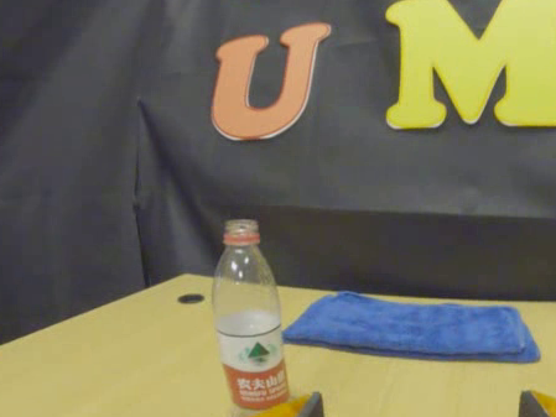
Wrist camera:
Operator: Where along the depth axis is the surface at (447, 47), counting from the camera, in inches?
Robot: 26.0
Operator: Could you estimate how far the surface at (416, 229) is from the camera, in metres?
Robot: 0.727
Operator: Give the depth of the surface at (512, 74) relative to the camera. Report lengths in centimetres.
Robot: 59.5
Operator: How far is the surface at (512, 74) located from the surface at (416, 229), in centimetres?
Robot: 37.1
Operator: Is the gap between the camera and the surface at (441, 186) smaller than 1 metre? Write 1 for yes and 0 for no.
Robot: 1
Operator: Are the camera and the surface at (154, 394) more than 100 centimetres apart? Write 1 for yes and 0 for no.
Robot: 0
